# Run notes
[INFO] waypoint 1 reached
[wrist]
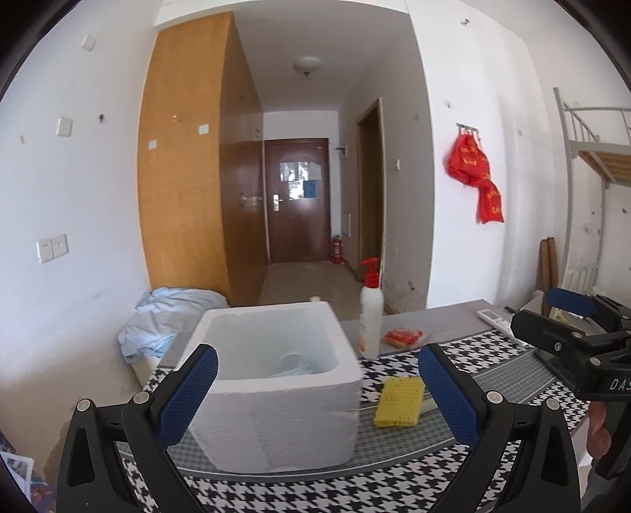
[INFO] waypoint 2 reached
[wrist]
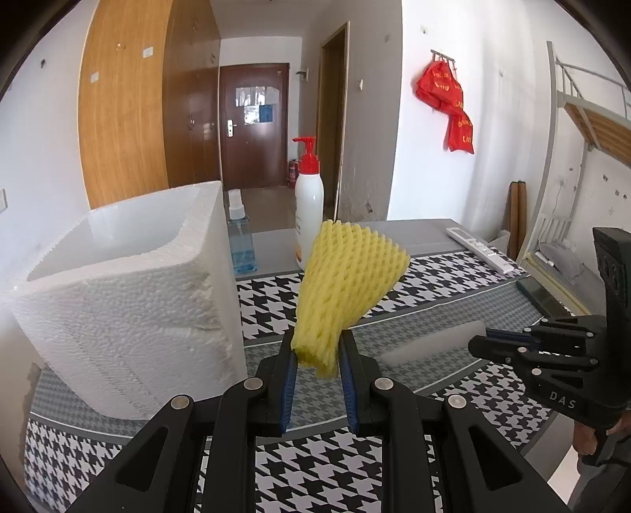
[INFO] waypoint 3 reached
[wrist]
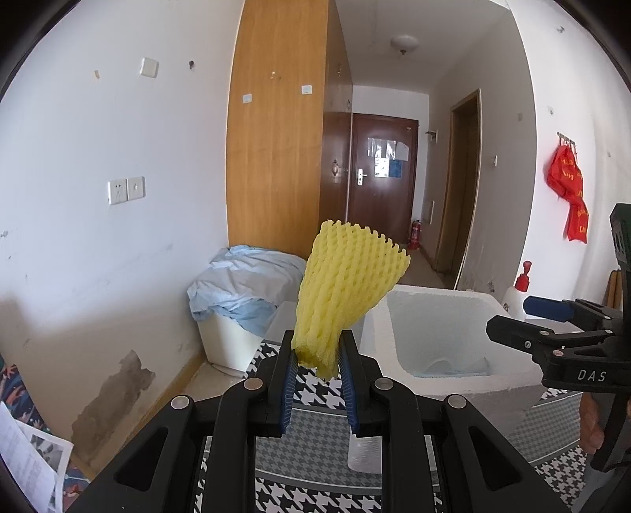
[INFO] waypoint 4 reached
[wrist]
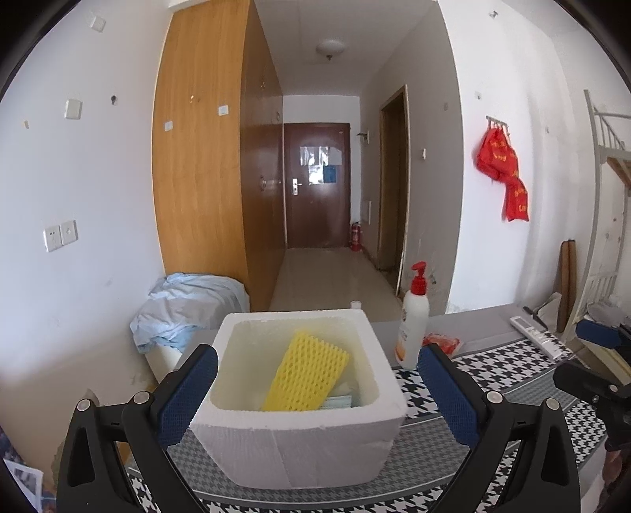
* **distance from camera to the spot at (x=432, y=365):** 9 centimetres
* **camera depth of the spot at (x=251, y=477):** 18 centimetres
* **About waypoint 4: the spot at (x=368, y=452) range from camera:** 17 centimetres
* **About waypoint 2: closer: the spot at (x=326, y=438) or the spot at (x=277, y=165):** The spot at (x=326, y=438)
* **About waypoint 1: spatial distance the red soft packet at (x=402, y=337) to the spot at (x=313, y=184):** 350 centimetres
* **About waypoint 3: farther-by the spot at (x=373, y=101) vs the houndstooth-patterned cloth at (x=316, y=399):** 262 centimetres
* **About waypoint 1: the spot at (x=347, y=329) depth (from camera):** 57 centimetres
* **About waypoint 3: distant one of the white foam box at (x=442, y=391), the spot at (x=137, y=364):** The spot at (x=137, y=364)
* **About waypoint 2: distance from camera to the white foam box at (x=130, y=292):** 9 centimetres
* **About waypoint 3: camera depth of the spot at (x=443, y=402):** 7 centimetres
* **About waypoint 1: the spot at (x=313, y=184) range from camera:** 362 centimetres
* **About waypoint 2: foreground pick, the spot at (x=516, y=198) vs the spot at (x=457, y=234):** The spot at (x=457, y=234)
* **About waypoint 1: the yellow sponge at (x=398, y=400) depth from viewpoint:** 31 centimetres
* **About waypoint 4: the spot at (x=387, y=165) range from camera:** 246 centimetres
